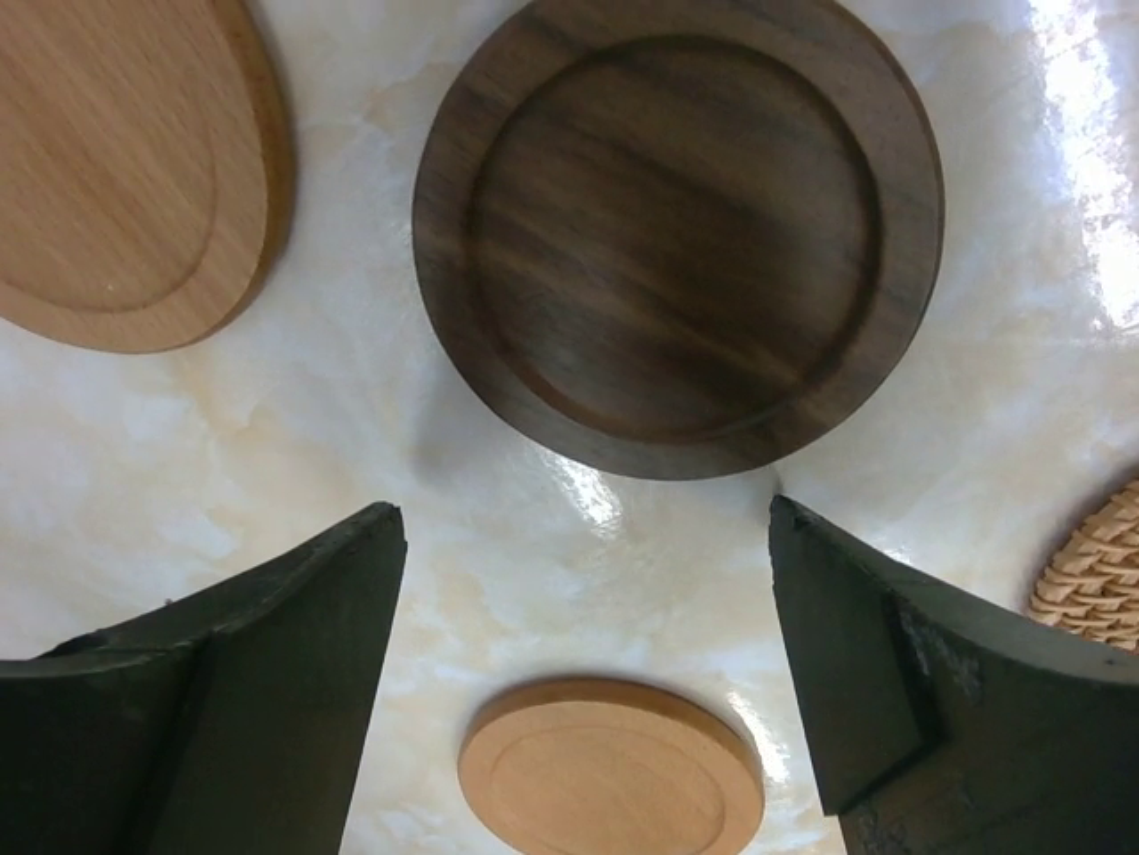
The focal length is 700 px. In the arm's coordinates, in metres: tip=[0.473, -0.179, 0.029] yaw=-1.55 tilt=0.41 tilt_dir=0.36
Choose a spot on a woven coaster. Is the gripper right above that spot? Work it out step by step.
Woven coaster: pixel (1086, 595)
Spot straight below the gripper: (587, 500)
Error right in the image: about 0.106 m
Error up in the image: about -0.012 m
Image right, in the arm's axes = (cos(yaw), sin(yaw)) = (cos(-1.55), sin(-1.55)) = (0.021, -1.000)
Image up, in the arm's axes = (-sin(yaw), cos(yaw)) = (1.000, 0.021)
Move = error right * image right + error up * image up = 0.106 * (0.021, -1.000) + (-0.012) * (1.000, 0.021) = (-0.010, -0.106) m
New position = tip + move = (0.473, -0.179) + (-0.010, -0.106) = (0.463, -0.285) m
Length of the move = sqrt((-0.010)^2 + (-0.106)^2) = 0.106 m
Lined up (within 0.02 m)? 0.106 >= 0.02, so no
